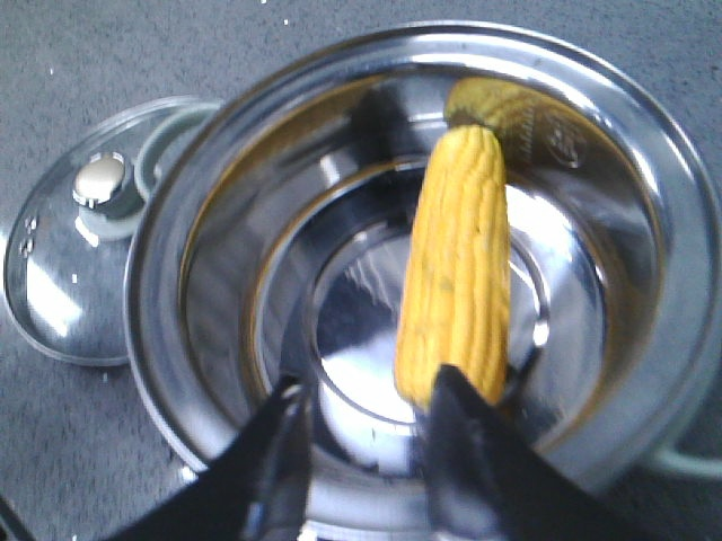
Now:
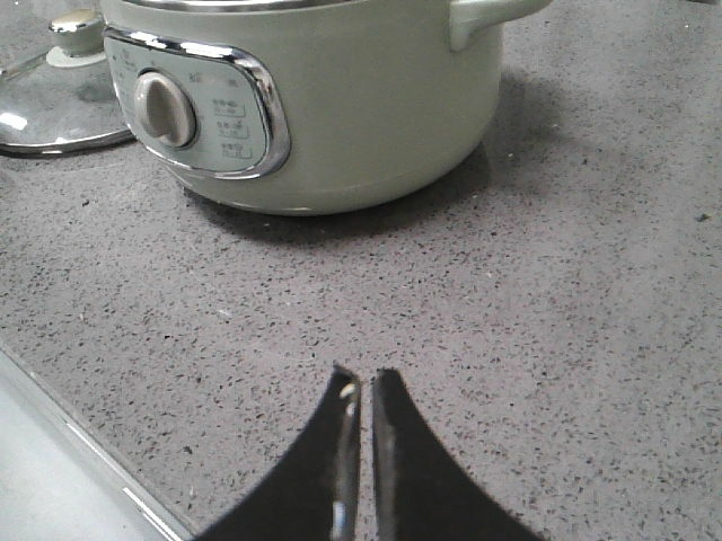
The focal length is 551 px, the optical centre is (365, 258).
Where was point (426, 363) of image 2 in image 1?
out of view
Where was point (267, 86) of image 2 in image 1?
out of view
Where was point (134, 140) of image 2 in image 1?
hidden
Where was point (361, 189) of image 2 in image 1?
out of view
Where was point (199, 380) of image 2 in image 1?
out of view
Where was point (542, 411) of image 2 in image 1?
out of view
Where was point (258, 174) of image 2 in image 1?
out of view
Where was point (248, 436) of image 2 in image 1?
out of view
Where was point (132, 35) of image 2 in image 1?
hidden
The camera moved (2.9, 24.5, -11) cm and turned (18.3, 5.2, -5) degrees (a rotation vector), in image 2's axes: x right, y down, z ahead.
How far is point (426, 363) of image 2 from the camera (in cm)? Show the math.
Same point in image 1: out of view, so can't triangulate
Depth ≈ 25.7 cm
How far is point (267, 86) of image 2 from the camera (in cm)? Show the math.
Same point in image 1: out of view, so can't triangulate
Depth ≈ 25.6 cm
